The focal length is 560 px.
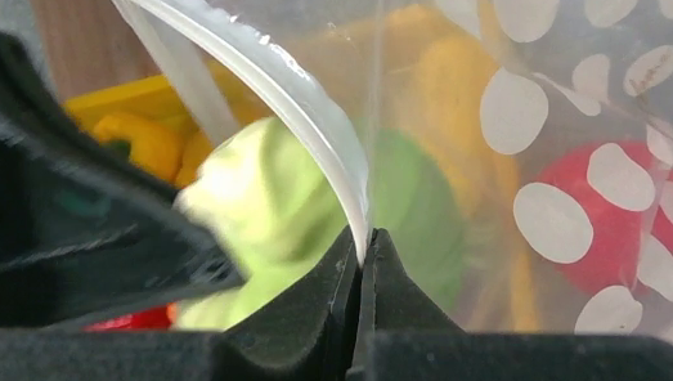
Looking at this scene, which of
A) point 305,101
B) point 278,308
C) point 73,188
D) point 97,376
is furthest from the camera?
point 73,188

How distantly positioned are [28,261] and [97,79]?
393 mm

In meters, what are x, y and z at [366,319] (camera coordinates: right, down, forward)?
(0.005, 0.020, 0.086)

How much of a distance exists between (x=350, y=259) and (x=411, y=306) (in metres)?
0.03

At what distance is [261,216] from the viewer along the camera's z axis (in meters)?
0.17

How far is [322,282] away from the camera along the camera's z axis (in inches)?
4.01

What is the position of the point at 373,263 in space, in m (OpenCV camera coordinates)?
(0.008, 0.014, 0.113)

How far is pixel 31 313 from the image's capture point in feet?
0.61

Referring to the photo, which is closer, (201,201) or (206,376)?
(206,376)

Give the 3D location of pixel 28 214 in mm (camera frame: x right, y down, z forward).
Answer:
(-95, 7, 183)

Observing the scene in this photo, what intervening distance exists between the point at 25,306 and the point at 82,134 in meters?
0.06

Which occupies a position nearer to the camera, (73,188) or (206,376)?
(206,376)

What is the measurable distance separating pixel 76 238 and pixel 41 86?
2.41 inches

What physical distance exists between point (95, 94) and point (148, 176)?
30.6 centimetres

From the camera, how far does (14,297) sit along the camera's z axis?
0.600 ft

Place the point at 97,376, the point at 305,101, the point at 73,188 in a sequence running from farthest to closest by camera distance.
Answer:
1. the point at 73,188
2. the point at 305,101
3. the point at 97,376

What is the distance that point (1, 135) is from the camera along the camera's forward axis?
171 millimetres

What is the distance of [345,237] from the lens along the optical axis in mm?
132

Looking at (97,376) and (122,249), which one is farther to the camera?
(122,249)

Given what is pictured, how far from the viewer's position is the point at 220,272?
0.609 feet

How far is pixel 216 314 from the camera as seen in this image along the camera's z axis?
19.3 centimetres

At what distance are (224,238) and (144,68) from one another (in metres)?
0.37

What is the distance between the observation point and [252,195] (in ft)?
0.56
